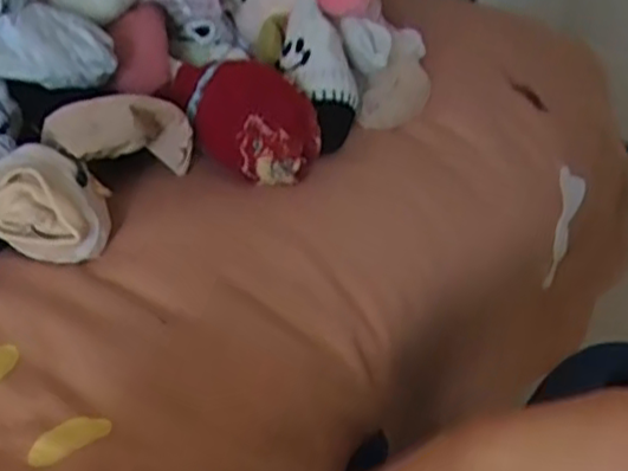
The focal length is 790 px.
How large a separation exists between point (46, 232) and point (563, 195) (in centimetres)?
46.6

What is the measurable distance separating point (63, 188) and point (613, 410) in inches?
10.83

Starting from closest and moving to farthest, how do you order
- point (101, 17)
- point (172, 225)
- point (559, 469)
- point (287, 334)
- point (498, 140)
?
point (559, 469) < point (287, 334) < point (172, 225) < point (101, 17) < point (498, 140)

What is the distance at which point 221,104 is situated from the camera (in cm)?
46.0

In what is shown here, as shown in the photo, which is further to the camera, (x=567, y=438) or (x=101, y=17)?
(x=101, y=17)

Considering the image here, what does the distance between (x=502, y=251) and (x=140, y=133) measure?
0.28m

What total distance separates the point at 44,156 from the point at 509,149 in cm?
37.1

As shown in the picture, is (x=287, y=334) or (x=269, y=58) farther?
(x=269, y=58)

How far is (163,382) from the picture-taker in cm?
34.5

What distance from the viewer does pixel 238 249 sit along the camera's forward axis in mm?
419

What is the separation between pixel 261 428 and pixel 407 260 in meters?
0.15

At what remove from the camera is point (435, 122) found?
0.60 metres

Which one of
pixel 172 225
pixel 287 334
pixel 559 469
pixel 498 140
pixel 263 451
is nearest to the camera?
pixel 559 469

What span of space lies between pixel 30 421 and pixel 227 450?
0.08 metres

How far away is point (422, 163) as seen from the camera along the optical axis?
56.1 centimetres

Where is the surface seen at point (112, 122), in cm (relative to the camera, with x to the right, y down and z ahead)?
(-11.0, -6.2, 42.7)

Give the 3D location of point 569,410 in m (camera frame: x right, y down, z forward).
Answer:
(0.102, 0.070, 0.320)

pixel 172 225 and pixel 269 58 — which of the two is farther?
pixel 269 58

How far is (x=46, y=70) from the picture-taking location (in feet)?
1.43

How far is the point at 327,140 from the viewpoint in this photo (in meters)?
0.53

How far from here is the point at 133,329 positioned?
36.8 cm

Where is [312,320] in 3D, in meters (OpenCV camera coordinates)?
(-0.001, 0.044, 0.404)

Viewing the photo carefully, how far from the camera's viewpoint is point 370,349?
1.343 ft
